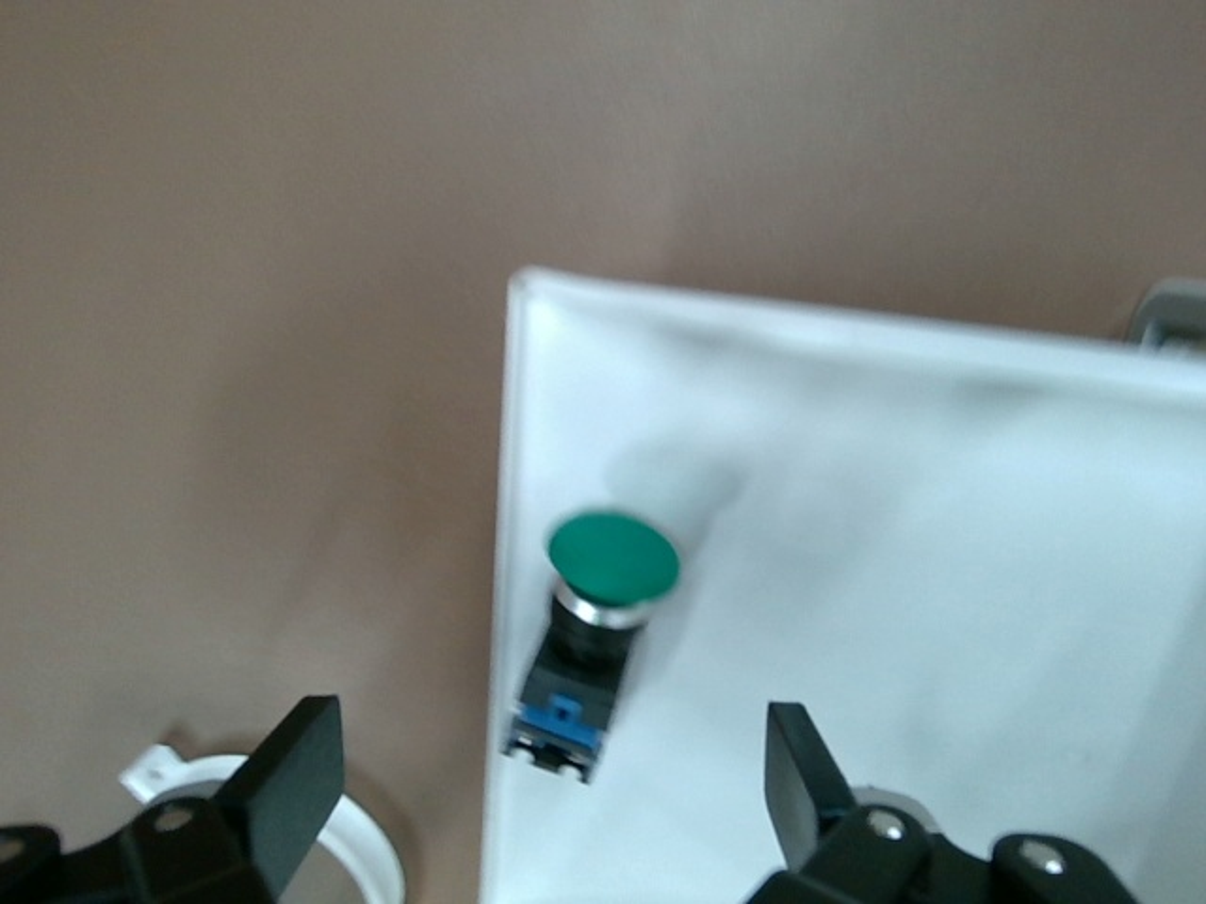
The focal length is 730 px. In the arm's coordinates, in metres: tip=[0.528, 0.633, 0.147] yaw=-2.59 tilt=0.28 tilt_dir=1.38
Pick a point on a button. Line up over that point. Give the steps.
Button: at (598, 624)
Where the gripper would land: (596, 618)
Error right in the picture ≈ 0.000 m
Error up in the picture ≈ -0.004 m
Picture right, in the arm's axes = (cos(yaw), sin(yaw)) = (cos(-2.59), sin(-2.59)) = (-0.852, -0.524)
Picture up, in the arm's axes = (-sin(yaw), cos(yaw)) = (0.524, -0.852)
Move = error right · picture right + error up · picture up = 0.000 · (-0.852, -0.524) + (-0.004) · (0.524, -0.852) = (-0.002, 0.003) m
Goal = tip + move = (0.528, 0.633) + (-0.002, 0.003) = (0.526, 0.636) m
Distance to move = √((-0.002)² + 0.003²) = 0.004 m
Lined up already (within 0.02 m)? 0.004 < 0.02, so yes
